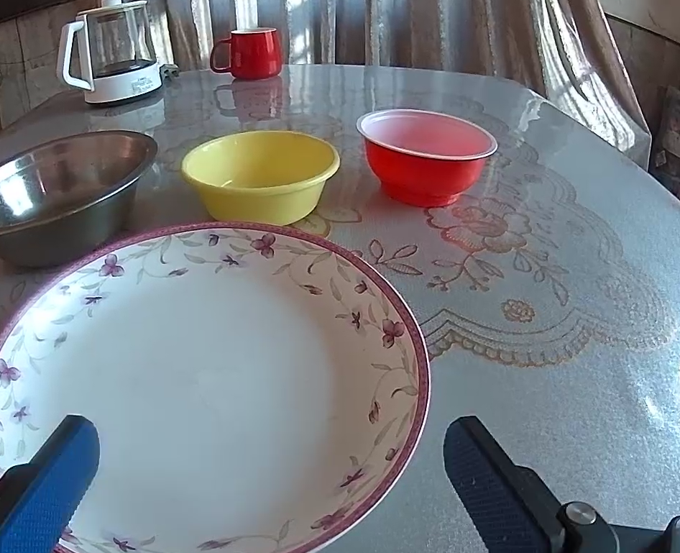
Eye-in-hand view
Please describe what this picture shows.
The picture shows a gripper positioned over several pieces of tableware arranged in front of a curtain.
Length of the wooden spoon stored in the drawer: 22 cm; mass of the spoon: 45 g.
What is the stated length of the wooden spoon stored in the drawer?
The stated length of the wooden spoon is 22 cm.
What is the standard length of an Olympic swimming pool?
50 metres
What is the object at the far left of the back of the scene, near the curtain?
A white and glass coffee pot or kettle
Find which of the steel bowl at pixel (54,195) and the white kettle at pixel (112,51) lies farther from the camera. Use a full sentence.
Given the steel bowl at pixel (54,195) and the white kettle at pixel (112,51), the farther one from the lens is the white kettle.
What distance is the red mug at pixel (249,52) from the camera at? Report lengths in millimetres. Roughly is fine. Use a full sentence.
Relative to the camera, the red mug at pixel (249,52) sits at a depth of 658 mm.
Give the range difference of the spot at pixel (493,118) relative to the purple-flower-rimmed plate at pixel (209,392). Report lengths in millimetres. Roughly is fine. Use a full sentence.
The distance from the camera to the spot at pixel (493,118) exceeds that to the purple-flower-rimmed plate at pixel (209,392) by 381 mm.
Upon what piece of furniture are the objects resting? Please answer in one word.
Table
